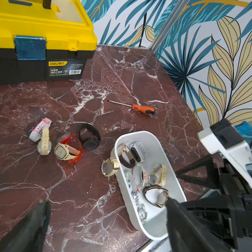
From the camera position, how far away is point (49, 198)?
1.002 feet

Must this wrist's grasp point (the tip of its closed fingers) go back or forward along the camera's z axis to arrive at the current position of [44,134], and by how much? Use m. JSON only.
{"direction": "forward", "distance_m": 0.213}

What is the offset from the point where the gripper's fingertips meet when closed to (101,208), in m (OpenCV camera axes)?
(-0.050, 0.147, 0.259)

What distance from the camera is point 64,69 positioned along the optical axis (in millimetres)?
422

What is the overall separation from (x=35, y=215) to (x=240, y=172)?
0.872ft

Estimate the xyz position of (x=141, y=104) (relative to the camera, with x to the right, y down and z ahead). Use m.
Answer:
(0.061, -0.086, 0.605)

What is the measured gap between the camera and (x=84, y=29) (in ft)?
1.171

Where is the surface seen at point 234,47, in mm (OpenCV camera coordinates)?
(427, -295, 628)

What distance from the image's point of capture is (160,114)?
2.079 feet

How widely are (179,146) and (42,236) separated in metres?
0.575

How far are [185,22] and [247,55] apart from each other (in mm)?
319

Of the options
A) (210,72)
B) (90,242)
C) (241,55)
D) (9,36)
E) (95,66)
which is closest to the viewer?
(9,36)

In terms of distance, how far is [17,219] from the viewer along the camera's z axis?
0.263 metres

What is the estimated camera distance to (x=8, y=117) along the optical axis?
0.332m

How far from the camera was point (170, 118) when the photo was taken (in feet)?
2.140

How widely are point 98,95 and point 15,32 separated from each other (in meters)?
0.290

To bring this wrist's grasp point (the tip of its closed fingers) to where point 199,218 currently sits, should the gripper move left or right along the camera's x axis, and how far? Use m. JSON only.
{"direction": "right", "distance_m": 0.123}

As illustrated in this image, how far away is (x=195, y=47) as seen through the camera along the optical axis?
28.91 inches

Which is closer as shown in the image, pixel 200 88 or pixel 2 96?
pixel 2 96

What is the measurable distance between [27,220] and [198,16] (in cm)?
90.2

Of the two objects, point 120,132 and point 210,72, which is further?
point 210,72

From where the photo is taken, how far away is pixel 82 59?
429 mm

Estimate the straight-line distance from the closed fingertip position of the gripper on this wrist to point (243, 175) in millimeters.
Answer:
225

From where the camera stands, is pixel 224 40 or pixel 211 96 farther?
pixel 211 96

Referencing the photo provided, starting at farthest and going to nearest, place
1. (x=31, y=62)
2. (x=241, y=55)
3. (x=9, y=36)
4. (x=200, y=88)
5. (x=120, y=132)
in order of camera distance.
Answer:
(x=200, y=88) → (x=241, y=55) → (x=120, y=132) → (x=31, y=62) → (x=9, y=36)

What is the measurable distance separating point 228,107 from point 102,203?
2.150 feet

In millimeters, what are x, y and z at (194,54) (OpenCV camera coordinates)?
(330, -329, 745)
